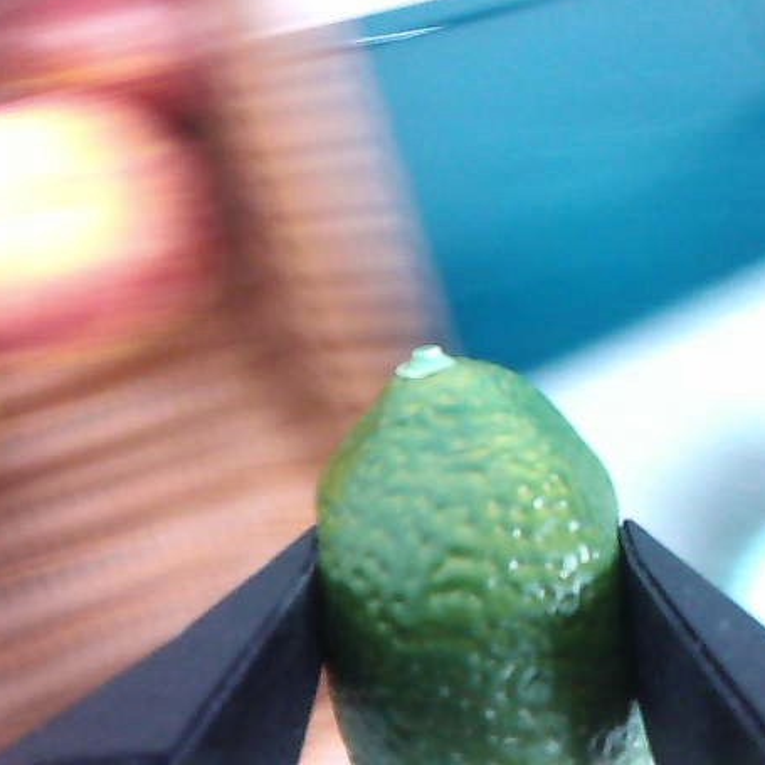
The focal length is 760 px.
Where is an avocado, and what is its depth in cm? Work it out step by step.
Position in the image: (468, 565)
Edges: (322, 585), (620, 543)
Apparent size = sqrt((620 - 322)^2 + (585 - 543)^2) = 301 px
Physical size ≈ 4.1 cm
Depth = focal length * physical size / apparent size = 760 * 4.1 / 301 = 10.4 cm
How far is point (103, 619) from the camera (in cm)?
23.6
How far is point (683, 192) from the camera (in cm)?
32.6
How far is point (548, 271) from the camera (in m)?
0.30
